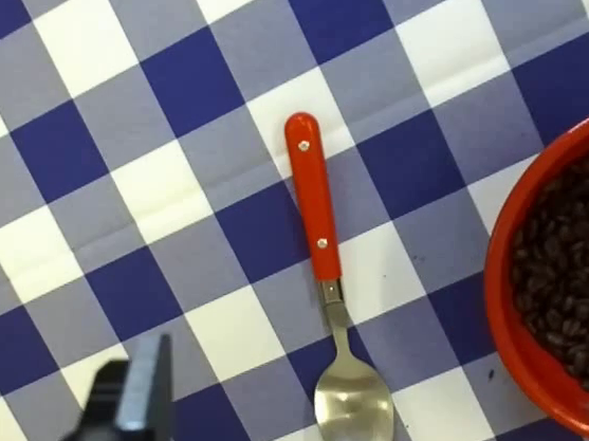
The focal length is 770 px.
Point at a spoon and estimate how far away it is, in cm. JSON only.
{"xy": [353, 403], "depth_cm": 41.4}
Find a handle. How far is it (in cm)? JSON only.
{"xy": [301, 125], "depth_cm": 38.4}
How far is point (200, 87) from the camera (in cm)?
39.6
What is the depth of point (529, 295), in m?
0.373
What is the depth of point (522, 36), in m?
0.368
